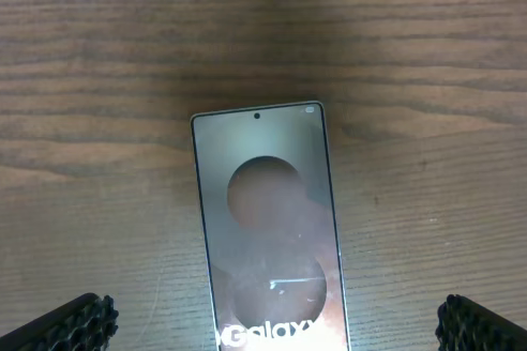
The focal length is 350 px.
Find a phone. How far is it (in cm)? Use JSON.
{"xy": [262, 165], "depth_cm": 19.6}
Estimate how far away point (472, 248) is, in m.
0.216
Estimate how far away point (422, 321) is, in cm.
21.4
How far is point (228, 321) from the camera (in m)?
0.198
